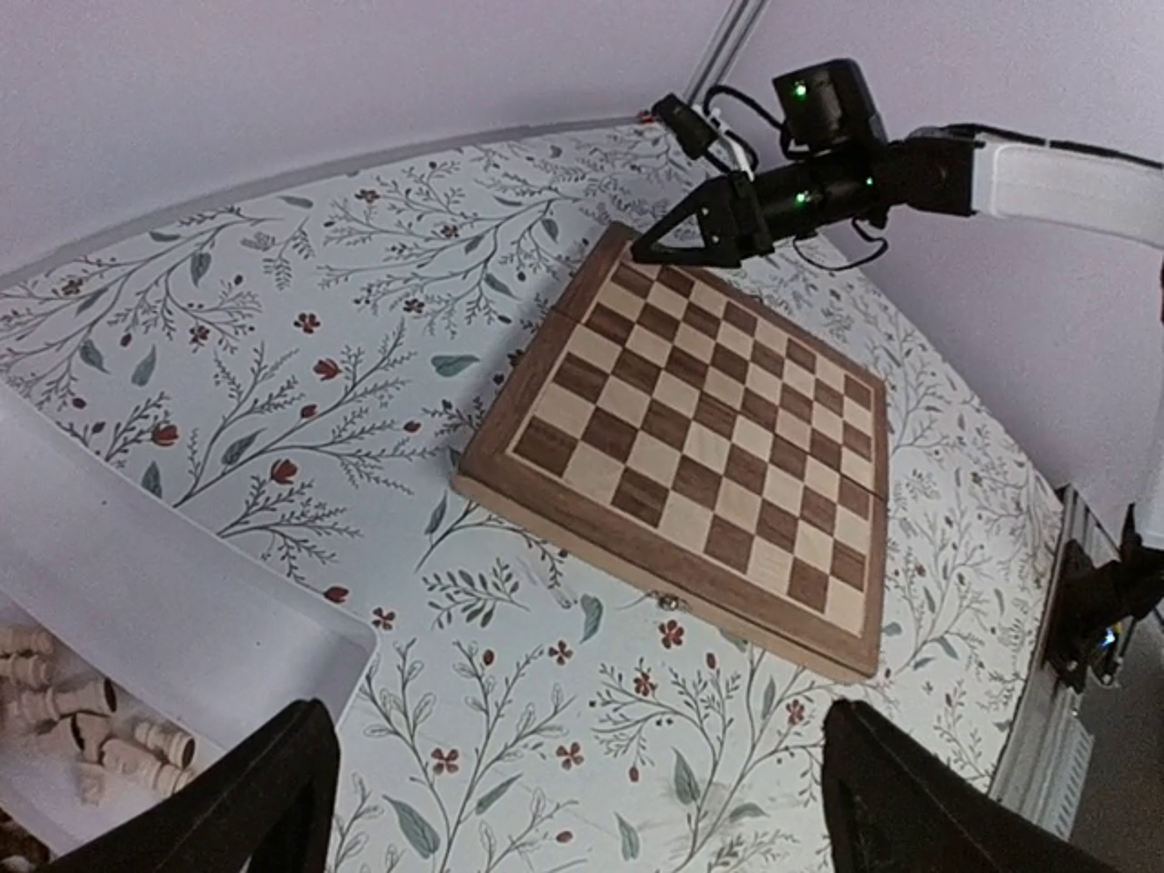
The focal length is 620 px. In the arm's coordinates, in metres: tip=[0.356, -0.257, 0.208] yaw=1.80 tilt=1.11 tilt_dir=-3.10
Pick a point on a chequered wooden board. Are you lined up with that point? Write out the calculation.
Chequered wooden board: at (673, 431)
Spot straight below the gripper: (423, 787)
Error right in the picture ≈ 0.128 m
Error up in the picture ≈ 0.215 m
Picture right, in the arm's axes = (cos(yaw), sin(yaw)) = (cos(1.80), sin(1.80)) = (-0.227, 0.974)
Picture up, in the arm's axes = (-sin(yaw), cos(yaw)) = (-0.974, -0.227)
Move = error right × picture right + error up × picture up = 0.128 × (-0.227, 0.974) + 0.215 × (-0.974, -0.227) = (-0.238, 0.076) m
New position = tip + move = (0.356, -0.257) + (-0.238, 0.076) = (0.118, -0.181) m
Length of the move = √((-0.238)² + 0.076²) = 0.250 m
Lined up (within 0.02 m)? 0.250 ≥ 0.02, so no
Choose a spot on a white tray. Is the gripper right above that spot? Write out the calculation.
White tray: at (215, 641)
Spot straight below the gripper: (423, 787)
Error right in the picture ≈ -0.107 m
Error up in the picture ≈ 0.052 m
Picture right, in the arm's axes = (cos(yaw), sin(yaw)) = (cos(1.80), sin(1.80)) = (-0.227, 0.974)
Picture up, in the arm's axes = (-sin(yaw), cos(yaw)) = (-0.974, -0.227)
Move = error right × picture right + error up × picture up = -0.107 × (-0.227, 0.974) + 0.052 × (-0.974, -0.227) = (-0.026, -0.116) m
New position = tip + move = (0.356, -0.257) + (-0.026, -0.116) = (0.330, -0.373) m
Length of the move = √((-0.026)² + (-0.116)²) = 0.119 m
Lined up (within 0.02 m)? 0.119 ≥ 0.02, so no
